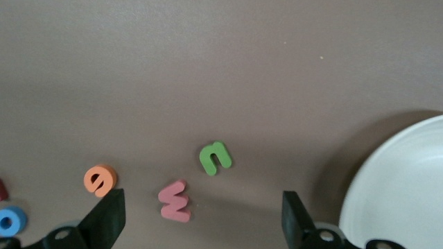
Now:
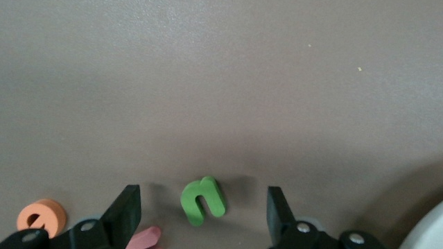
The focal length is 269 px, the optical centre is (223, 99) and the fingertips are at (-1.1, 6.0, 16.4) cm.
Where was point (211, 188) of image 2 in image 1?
[221, 148]
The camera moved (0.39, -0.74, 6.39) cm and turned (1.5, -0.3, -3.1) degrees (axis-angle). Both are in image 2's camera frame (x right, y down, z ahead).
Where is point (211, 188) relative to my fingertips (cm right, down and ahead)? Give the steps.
Same point in image 1: (221, 148)
Lens distortion: small
With the camera's turn undone = (221, 148) rotated by (-1.5, 0.3, 3.1) degrees = (220, 155)
Shift in y = 155 - 188 = -33 px
Pixels from centre = 155 - 99 = 56 px
Depth = (focal length · move down - pixels from centre · move ahead) / shift = (269 · (-0.74) - 56 · 6.39) / (-33) = (-199.06 - 357.84) / (-33) = -556.9 / (-33) = 16.9 cm
Right of the camera = (x - centre x) · depth / focal length = (211 - 223) · 16.9 / 269 = -0.8 cm
Down from the camera = (y - centre y) · depth / focal length = (188 - 99) · 16.9 / 269 = 5.6 cm
Offset = (right, down, depth) - fingertips = (-0.8, 5.6, 16.9) - (-1.1, 6.0, 16.4) = (0.3, -0.4, 0.5) cm
Is that point where the fingertips would close? maybe
